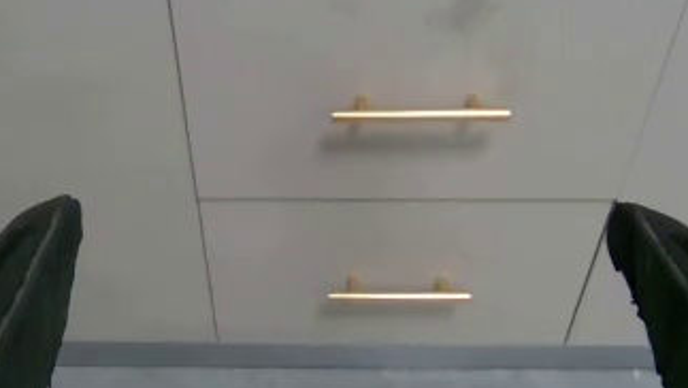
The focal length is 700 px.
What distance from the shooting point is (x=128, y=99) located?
2.054 ft

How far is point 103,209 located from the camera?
0.711 metres

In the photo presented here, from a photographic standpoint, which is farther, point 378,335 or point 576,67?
point 378,335

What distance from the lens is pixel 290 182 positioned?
69.6 centimetres

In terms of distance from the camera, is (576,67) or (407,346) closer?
(576,67)

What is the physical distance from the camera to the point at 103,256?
758 mm

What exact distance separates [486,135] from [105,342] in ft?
1.757

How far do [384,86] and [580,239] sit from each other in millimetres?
297

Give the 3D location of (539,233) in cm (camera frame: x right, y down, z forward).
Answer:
(20.9, 4.3, 75.7)

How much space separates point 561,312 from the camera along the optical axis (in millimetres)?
850

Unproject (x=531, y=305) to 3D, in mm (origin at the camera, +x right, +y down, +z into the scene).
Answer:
(224, 135, 842)

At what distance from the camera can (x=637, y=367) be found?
0.864 meters

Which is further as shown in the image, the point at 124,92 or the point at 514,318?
the point at 514,318

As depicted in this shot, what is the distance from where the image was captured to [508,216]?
739 mm

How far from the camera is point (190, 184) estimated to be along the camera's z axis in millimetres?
694

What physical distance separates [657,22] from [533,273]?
0.310 metres

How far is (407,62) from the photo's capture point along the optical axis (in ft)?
2.013

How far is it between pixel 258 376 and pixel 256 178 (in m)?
0.279

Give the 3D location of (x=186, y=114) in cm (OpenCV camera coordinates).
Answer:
(-14.7, -7.4, 63.9)

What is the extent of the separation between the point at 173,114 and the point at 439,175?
0.266 meters

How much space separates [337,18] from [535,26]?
166 millimetres
